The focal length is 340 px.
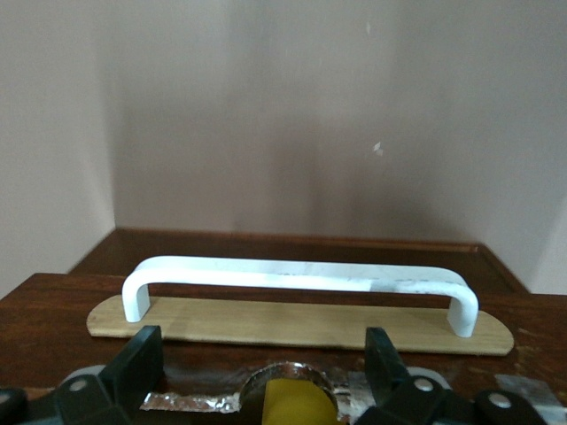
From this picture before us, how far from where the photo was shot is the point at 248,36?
0.251 m

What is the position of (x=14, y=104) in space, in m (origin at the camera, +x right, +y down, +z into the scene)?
(-0.222, -0.092, 0.278)

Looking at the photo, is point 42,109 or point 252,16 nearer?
point 252,16

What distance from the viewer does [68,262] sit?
34.7 centimetres

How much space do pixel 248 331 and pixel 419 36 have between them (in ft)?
0.764

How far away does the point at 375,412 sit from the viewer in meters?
0.087

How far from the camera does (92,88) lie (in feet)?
0.889

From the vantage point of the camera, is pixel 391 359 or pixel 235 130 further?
pixel 235 130

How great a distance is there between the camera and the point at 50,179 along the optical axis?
0.306m

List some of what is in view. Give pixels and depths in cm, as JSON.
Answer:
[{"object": "handle", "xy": [297, 276], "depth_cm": 14.9}]

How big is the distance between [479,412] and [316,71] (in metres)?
0.235

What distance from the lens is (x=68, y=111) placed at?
0.279 metres

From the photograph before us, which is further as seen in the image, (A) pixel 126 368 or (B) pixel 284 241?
(B) pixel 284 241

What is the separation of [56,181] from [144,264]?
8.17 inches

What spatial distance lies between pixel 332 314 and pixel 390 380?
0.216ft

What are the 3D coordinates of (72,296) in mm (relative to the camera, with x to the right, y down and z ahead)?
(-123, 46, 196)

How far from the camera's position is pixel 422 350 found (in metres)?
0.163

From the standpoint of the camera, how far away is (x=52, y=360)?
158 mm
